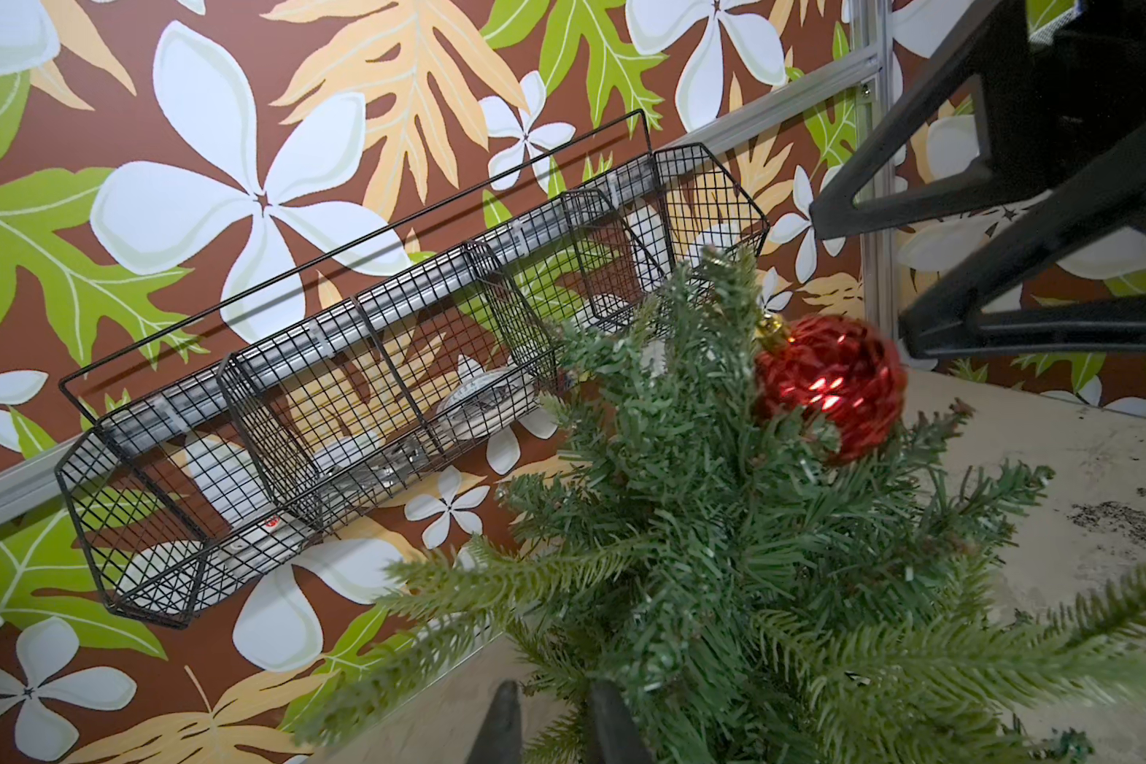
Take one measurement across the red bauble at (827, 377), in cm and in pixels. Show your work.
True size: about 5.0 cm
Edges: (771, 342), (895, 420)
Size in the image = sqrt((895 - 771)^2 + (420 - 342)^2) = 146 px
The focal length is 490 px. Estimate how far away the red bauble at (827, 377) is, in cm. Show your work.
Distance = focal length * true size / size in the image = 490 * 5.0 / 146 = 16.8 cm
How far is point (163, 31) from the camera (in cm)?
35.3
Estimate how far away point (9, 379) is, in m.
0.38
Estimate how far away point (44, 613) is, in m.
0.43
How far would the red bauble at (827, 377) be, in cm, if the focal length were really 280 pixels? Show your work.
Distance = focal length * true size / size in the image = 280 * 5.0 / 146 = 9.6 cm
